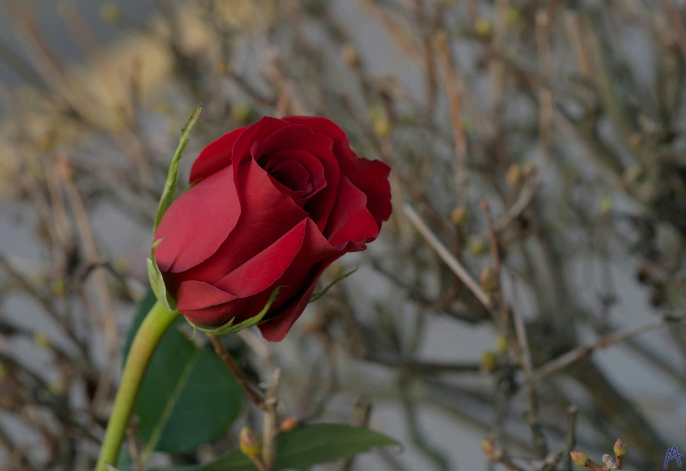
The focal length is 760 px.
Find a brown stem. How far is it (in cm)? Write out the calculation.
Pixel: (237, 371)
Edges: (209, 334), (264, 409)
Size in the image = sqrt((264 - 209)**2 + (409 - 334)**2) = 93 px
Real size ~ 2.4 cm
Depth = focal length * real size / size in the image = 760 * 2.4 / 93 = 19.6 cm
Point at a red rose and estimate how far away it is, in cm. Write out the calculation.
Pixel: (268, 221)
Edges: (175, 297), (352, 153)
Size in the image = sqrt((352 - 175)**2 + (297 - 153)**2) = 228 px
Real size ~ 5.3 cm
Depth = focal length * real size / size in the image = 760 * 5.3 / 228 = 17.7 cm
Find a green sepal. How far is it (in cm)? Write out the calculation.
Pixel: (174, 169)
Edges: (154, 233), (197, 105)
Size in the image = sqrt((197 - 154)**2 + (233 - 105)**2) = 135 px
Real size ~ 3.3 cm
Depth = focal length * real size / size in the image = 760 * 3.3 / 135 = 18.6 cm
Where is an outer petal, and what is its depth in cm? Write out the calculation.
Pixel: (288, 278)
Edges: (189, 318), (343, 251)
Size in the image = sqrt((343 - 189)**2 + (318 - 251)**2) = 168 px
Real size ~ 3.9 cm
Depth = focal length * real size / size in the image = 760 * 3.9 / 168 = 17.6 cm
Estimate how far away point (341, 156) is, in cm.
18.4
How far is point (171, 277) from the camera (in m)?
0.18
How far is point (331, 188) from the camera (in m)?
0.18
